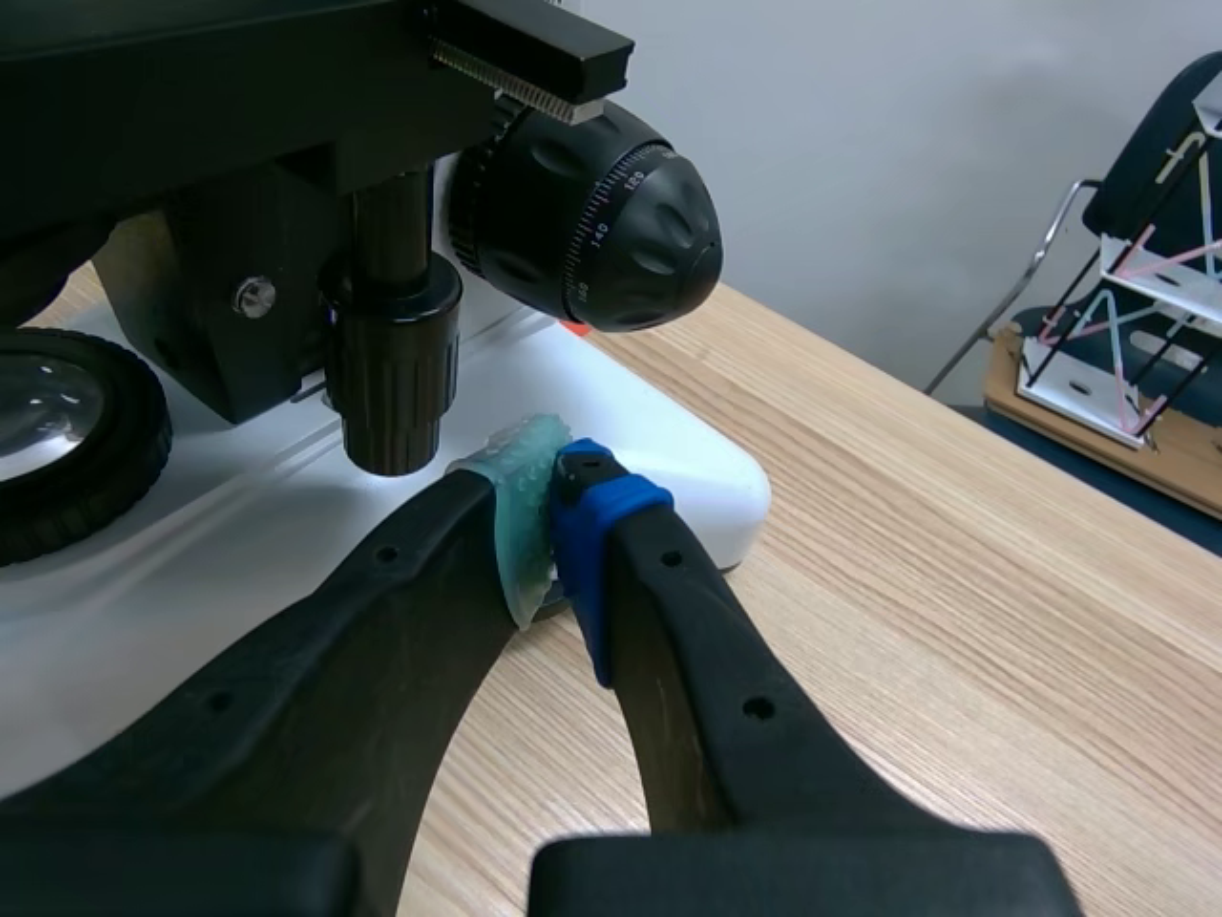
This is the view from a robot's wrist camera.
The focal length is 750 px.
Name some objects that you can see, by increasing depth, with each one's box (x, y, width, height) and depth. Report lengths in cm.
1. white model structure: [1016, 76, 206, 373], 84.9 cm
2. dark blue chair: [926, 52, 296, 500], 88.5 cm

